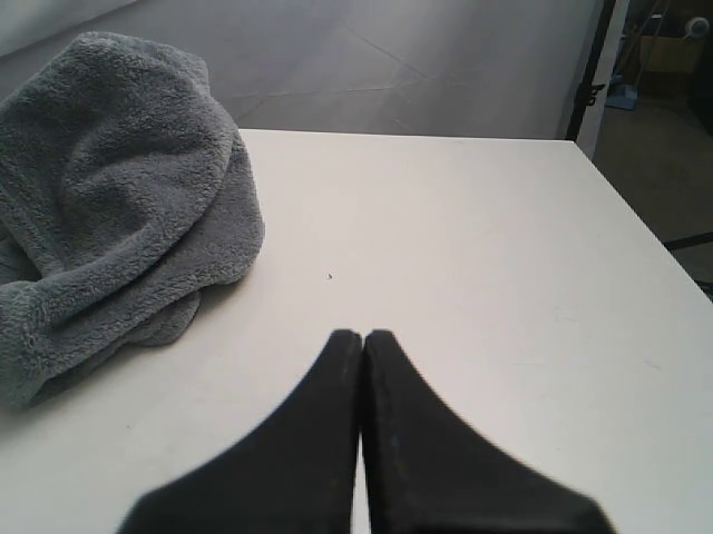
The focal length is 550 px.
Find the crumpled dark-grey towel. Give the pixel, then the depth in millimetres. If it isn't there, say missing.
(110, 210), 342mm
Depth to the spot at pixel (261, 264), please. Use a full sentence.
From the lens, the spot at pixel (261, 264) is about 416mm away.
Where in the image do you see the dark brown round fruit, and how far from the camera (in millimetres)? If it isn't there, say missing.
missing
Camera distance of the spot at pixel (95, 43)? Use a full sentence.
The camera sees the spot at pixel (95, 43) at a depth of 347mm.
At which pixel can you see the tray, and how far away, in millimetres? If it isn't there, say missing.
missing
